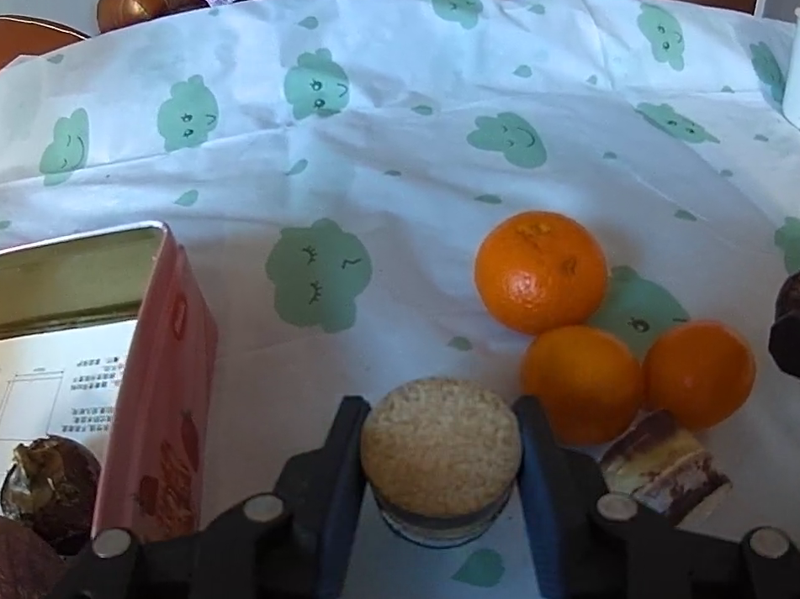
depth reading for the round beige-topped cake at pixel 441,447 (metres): 0.100
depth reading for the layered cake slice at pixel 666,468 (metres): 0.111
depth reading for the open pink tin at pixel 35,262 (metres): 0.155
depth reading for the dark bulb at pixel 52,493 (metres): 0.104
